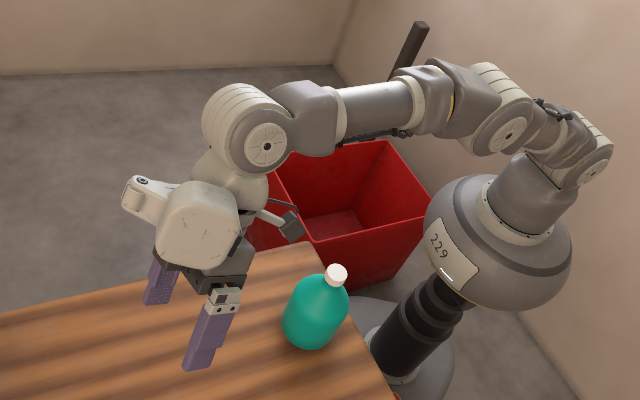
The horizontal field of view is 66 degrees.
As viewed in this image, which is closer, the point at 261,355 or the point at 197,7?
the point at 261,355

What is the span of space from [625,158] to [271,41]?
1860 millimetres

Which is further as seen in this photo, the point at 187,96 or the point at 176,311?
the point at 187,96

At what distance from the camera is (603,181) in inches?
68.90

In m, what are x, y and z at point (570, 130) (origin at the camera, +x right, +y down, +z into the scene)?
(0.386, -0.107, 0.759)

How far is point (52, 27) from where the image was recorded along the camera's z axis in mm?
2170

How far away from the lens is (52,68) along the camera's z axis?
231.3 centimetres

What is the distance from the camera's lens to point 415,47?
6.787 feet

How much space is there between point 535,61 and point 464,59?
14.22 inches

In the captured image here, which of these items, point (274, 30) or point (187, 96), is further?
point (274, 30)

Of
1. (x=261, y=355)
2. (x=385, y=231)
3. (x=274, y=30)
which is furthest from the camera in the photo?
(x=274, y=30)

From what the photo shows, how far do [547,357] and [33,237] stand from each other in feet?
6.808

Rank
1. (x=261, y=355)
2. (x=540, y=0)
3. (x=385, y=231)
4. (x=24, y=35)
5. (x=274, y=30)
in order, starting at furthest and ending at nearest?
(x=274, y=30)
(x=24, y=35)
(x=540, y=0)
(x=385, y=231)
(x=261, y=355)

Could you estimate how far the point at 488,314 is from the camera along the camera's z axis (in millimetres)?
2132

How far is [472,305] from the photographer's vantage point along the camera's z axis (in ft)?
3.991

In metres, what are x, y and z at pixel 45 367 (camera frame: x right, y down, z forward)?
(-0.407, 0.249, 0.731)

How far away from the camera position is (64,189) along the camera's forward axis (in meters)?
1.930

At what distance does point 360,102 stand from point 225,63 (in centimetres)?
241.3

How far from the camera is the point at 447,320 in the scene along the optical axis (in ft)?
4.216

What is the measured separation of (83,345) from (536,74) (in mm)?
1806

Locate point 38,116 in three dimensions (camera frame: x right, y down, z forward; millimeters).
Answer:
(-1222, -362, 2135)

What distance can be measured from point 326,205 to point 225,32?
3.683 ft

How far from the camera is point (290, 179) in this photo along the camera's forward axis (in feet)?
6.224
